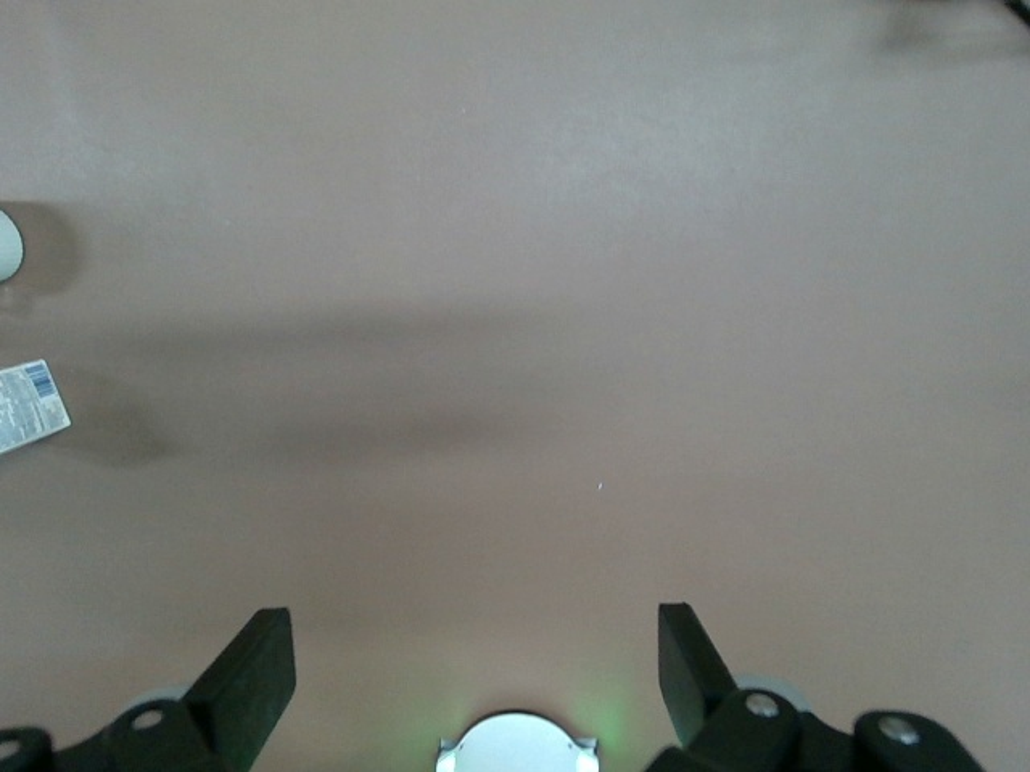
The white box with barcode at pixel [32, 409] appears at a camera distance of 23.5 inches.
